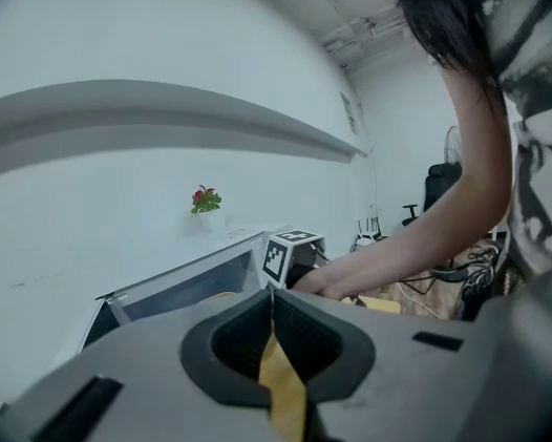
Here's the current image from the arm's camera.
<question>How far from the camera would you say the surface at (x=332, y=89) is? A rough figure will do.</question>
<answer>~135 cm</answer>
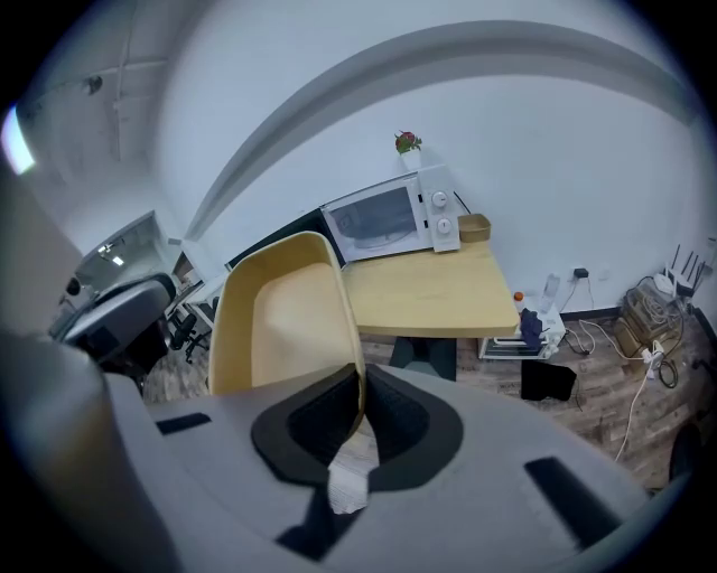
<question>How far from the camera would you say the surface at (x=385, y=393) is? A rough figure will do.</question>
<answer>~8 cm</answer>
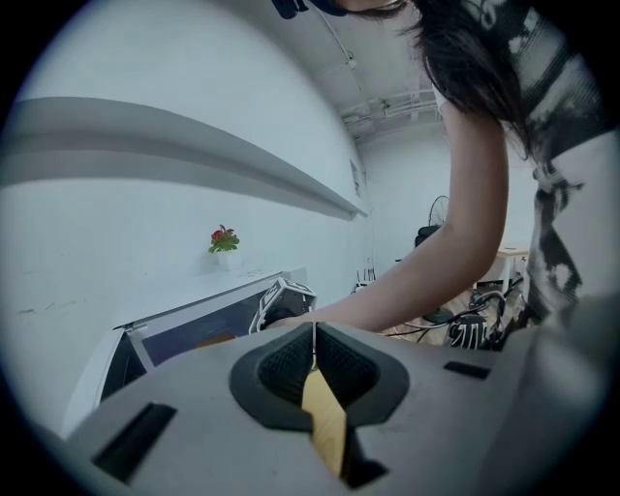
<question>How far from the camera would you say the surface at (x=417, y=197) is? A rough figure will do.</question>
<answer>~221 cm</answer>
